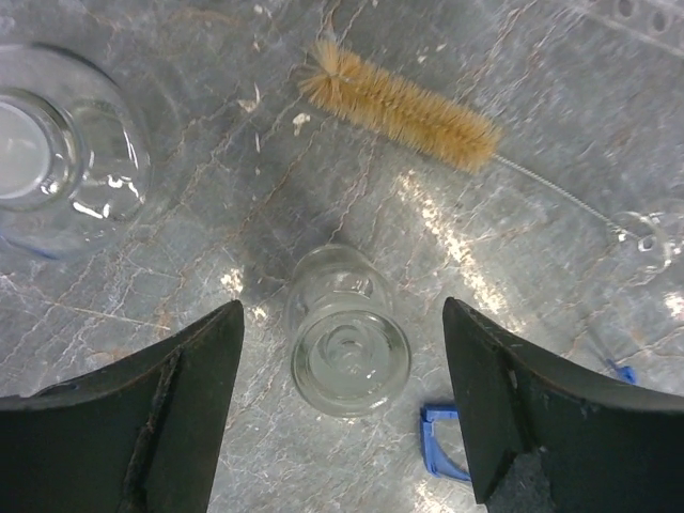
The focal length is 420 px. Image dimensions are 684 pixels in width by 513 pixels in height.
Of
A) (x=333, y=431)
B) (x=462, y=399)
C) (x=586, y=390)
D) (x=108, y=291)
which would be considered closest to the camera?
(x=586, y=390)

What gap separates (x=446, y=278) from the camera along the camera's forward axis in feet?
0.719

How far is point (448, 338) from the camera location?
0.145m

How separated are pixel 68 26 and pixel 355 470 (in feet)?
0.855

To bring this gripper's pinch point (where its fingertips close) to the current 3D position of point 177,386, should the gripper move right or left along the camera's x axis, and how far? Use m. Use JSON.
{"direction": "left", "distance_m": 0.036}

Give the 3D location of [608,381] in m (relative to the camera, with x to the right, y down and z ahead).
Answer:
(0.051, 0.024, 0.080)

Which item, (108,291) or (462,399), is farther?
(108,291)

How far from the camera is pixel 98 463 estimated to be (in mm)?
63

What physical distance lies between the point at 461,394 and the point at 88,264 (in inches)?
7.11

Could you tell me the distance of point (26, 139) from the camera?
5.02 inches

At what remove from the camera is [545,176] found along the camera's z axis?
214mm

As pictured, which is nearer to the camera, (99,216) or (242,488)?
(99,216)

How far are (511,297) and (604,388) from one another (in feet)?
0.512

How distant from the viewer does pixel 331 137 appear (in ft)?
0.659

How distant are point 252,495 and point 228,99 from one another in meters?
0.210

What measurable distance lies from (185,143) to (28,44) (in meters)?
0.076

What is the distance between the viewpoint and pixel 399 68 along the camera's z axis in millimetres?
198

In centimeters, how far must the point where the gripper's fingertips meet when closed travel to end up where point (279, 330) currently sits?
7.7

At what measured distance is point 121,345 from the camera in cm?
21.0

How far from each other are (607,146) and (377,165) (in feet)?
0.394

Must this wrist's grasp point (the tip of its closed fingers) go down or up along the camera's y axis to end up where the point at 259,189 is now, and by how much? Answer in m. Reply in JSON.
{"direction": "up", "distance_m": 0.052}

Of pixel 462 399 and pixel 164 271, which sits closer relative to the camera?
pixel 462 399

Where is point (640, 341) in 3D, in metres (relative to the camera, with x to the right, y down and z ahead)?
(0.167, 0.048, 0.237)

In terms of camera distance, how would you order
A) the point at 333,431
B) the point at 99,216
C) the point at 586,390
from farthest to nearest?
the point at 333,431 → the point at 99,216 → the point at 586,390

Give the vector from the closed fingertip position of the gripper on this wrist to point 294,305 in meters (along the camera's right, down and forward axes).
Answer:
(-0.026, 0.005, 0.065)

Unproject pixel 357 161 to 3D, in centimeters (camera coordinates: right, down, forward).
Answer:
(0.5, -4.7, 20.4)

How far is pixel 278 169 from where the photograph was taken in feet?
0.660
